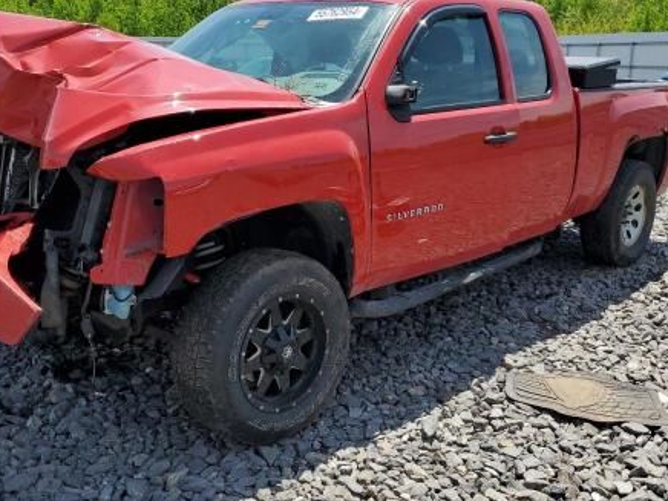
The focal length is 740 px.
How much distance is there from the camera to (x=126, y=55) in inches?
125

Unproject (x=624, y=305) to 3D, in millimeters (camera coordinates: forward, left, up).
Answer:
(5203, -1994, -376)

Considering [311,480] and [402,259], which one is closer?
[311,480]

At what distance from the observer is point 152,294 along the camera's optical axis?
9.56 ft

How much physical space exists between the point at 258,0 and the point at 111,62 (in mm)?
1633

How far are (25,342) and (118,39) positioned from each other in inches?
65.4

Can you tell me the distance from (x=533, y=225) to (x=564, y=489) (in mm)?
2045

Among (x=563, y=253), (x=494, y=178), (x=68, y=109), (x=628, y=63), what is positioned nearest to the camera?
(x=68, y=109)

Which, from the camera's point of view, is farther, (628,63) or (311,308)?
(628,63)

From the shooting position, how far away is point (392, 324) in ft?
15.3

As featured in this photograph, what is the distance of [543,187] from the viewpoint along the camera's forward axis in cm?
467

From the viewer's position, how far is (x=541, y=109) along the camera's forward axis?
14.9 feet

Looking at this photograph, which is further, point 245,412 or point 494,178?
point 494,178

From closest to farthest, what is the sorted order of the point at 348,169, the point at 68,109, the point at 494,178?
the point at 68,109
the point at 348,169
the point at 494,178

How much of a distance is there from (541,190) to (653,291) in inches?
57.0

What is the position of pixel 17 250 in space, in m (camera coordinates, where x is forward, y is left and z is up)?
(2.90, 1.27, 0.00)

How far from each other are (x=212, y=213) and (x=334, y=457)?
1222mm

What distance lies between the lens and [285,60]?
3816 millimetres

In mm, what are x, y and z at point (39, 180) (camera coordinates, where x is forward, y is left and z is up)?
(3218, 1312, 313)

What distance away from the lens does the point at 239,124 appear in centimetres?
295

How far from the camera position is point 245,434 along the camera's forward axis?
3.14 m

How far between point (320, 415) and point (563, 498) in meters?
1.13

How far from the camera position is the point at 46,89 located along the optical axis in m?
2.98
